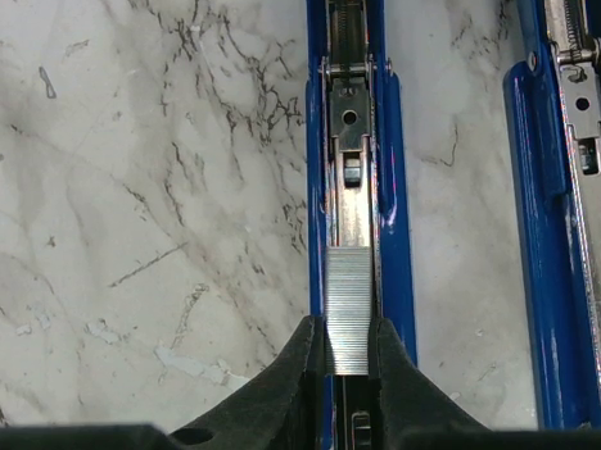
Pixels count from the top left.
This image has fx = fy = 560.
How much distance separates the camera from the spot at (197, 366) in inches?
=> about 7.8 inches
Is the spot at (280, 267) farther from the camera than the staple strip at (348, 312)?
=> yes
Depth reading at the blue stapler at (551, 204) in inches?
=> about 6.6 inches
